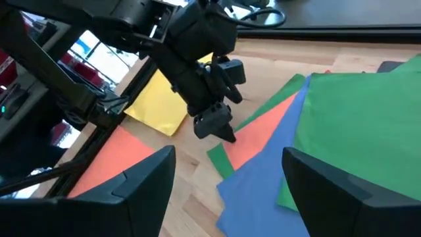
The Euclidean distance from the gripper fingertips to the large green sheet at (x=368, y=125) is 27.4 cm.
